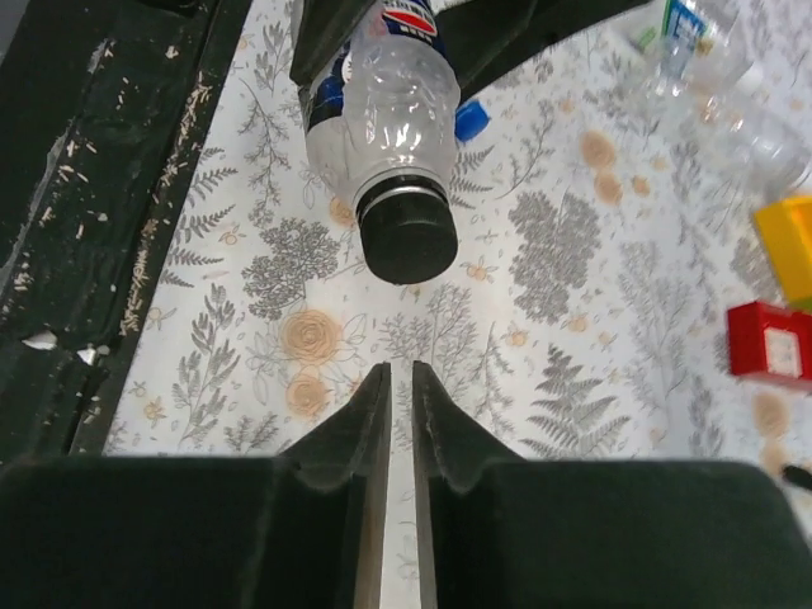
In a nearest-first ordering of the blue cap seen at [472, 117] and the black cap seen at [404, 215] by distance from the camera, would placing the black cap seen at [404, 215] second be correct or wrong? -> wrong
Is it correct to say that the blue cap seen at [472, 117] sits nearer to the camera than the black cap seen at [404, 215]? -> no
